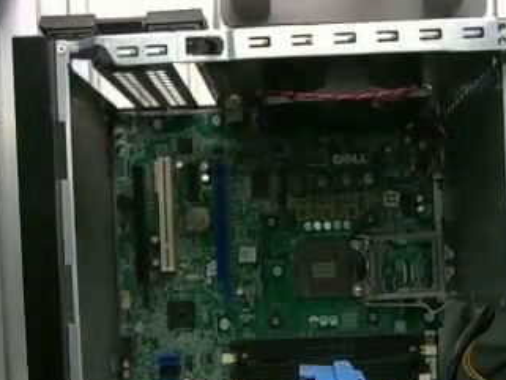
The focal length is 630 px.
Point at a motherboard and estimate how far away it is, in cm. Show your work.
Position in the image: (284, 253)
Endpoints: (119, 271), (451, 271)
Span in pixels = 451 - 119 = 332 px
Actual span: about 24.9 cm
Depth = focal length * actual span / span in pixels = 630 * 24.9 / 332 = 47.2 cm
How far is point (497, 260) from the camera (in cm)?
35.7
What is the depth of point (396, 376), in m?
0.476
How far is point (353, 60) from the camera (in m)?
0.325
